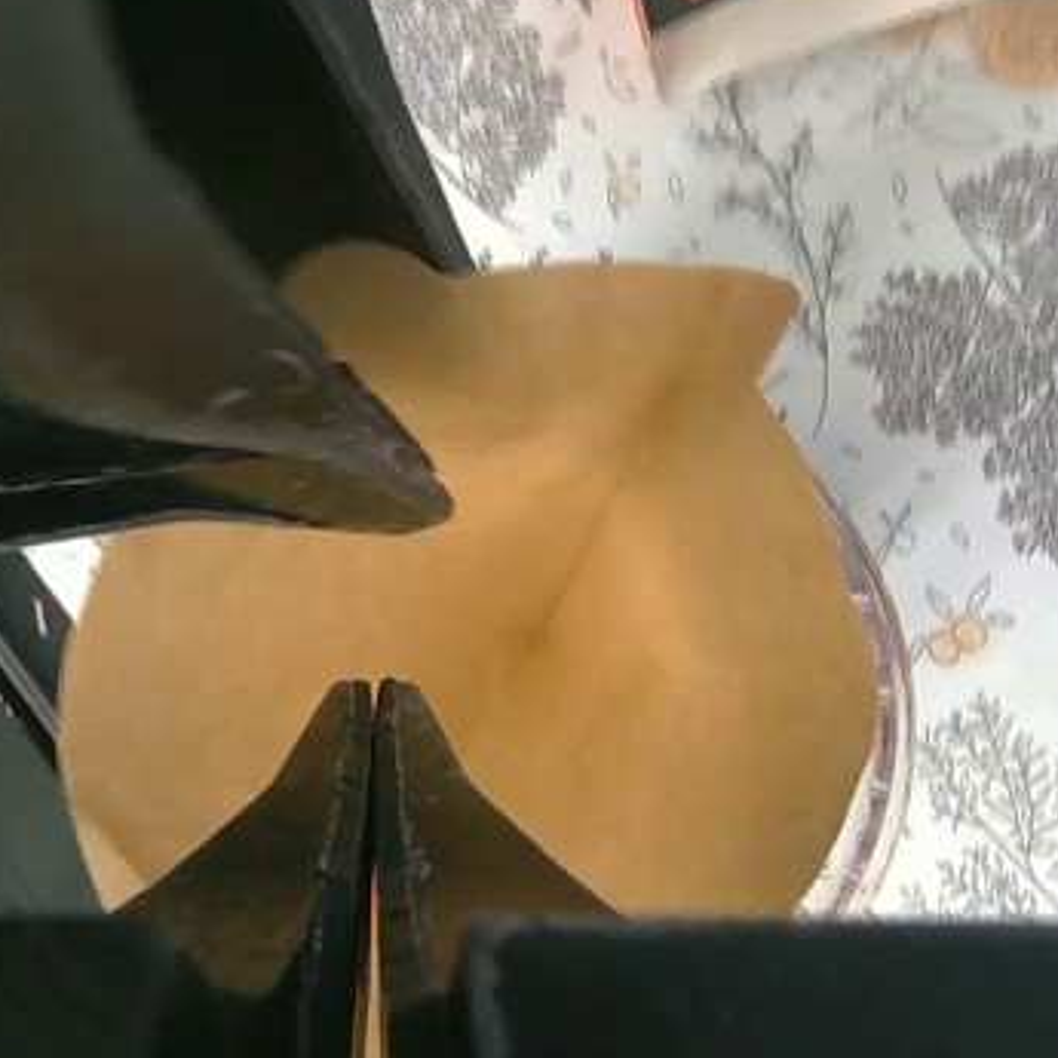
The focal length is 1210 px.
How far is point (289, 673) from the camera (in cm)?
15.9
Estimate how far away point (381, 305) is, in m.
0.147
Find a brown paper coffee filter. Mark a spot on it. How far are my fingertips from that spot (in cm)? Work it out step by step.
Where the fingertips would meet: pixel (368, 715), depth ≈ 14.9 cm
Brown paper coffee filter: pixel (728, 651), depth ≈ 14.5 cm
Ahead = object depth − fingertip depth = 14.5 − 14.9 = -0.4 cm
Right of the fingertips ≈ 4.3 cm
Down from the fingertips ≈ -0.8 cm
Straight-line distance = √(ahead² + right² + down²) = √((-0.4)² + 4.3² + (-0.8)²) = 4.4 cm
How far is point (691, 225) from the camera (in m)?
0.359
